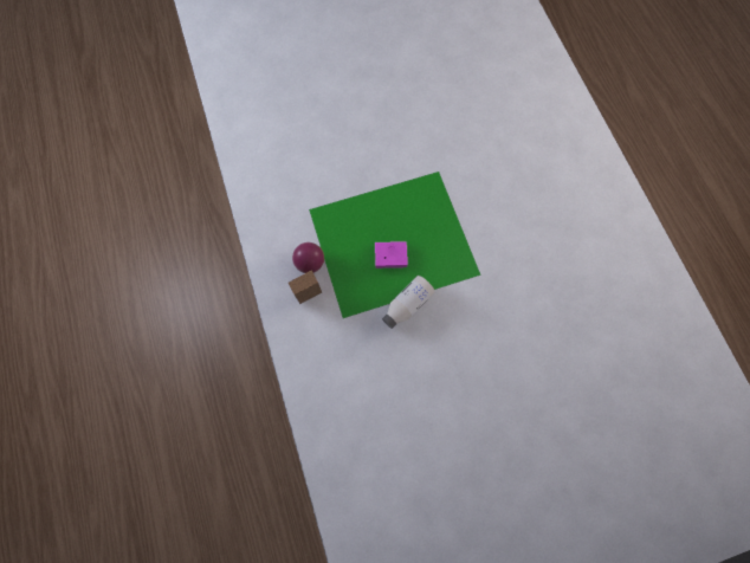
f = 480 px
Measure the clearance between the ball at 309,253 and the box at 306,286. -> 0.010 m
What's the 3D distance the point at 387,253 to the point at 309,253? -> 0.168 m
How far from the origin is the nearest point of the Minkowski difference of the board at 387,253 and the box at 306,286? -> 0.126 m
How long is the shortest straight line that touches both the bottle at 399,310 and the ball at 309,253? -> 0.163 m
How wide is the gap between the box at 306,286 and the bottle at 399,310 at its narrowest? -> 0.139 m
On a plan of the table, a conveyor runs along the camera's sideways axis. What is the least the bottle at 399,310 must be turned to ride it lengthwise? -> 45 degrees
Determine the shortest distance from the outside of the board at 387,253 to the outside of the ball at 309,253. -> 0.108 m
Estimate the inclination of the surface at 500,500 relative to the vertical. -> 90 degrees
